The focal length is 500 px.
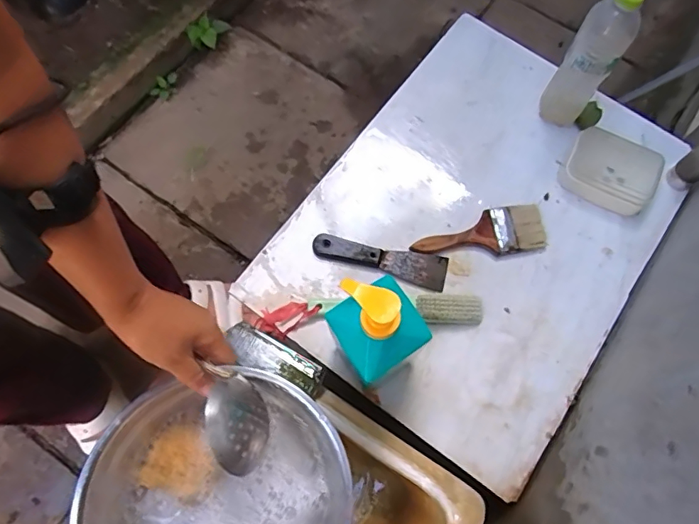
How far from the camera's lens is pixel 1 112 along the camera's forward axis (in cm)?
32.1

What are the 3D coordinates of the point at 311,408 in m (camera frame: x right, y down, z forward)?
(-0.037, 0.145, 0.496)

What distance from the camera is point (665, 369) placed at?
45.3cm

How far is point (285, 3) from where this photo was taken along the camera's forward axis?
1342 mm

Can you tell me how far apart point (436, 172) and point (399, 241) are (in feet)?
0.413

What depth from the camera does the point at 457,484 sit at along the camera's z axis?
0.555 metres

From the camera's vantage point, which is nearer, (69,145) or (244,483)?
(69,145)

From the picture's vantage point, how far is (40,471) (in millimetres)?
982

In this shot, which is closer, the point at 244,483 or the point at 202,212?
the point at 244,483

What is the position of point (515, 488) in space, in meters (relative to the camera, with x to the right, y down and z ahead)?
(0.203, 0.277, 0.593)

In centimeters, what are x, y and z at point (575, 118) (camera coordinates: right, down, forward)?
(35.2, -22.3, 74.6)

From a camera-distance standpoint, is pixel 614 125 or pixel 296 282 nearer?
pixel 296 282

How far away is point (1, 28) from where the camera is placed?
0.308 meters

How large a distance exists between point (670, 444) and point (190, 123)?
1.176 m

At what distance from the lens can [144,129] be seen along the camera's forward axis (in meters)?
1.234

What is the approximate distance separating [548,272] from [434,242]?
0.551 feet

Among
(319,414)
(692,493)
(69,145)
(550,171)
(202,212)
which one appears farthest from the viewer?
(202,212)

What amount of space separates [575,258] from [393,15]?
0.924 m

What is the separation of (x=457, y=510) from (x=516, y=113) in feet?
1.871

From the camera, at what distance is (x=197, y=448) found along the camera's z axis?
0.525 m

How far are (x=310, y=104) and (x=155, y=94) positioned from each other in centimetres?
37.8

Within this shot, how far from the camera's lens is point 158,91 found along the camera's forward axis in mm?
1258

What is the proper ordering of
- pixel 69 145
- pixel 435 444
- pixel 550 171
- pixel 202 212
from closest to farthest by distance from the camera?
pixel 69 145, pixel 435 444, pixel 550 171, pixel 202 212
